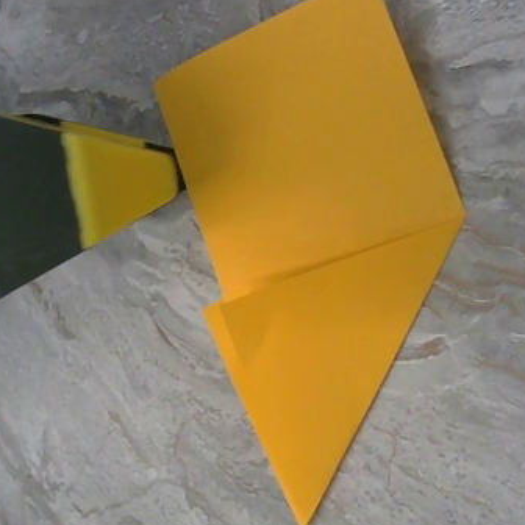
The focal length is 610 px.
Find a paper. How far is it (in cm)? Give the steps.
Location: (328, 207)
Edge pixels: (223, 293), (459, 201)
Size in the image = √((459 − 223)² + (293 − 201)²) = 253 px
Real size ≈ 9.3 cm
Distance from the camera = focal length × real size ÷ size in the image = 610 × 9.3 ÷ 253 = 22.4 cm
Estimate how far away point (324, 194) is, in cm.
22.8
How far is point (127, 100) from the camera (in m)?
0.361
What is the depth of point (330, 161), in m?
0.227
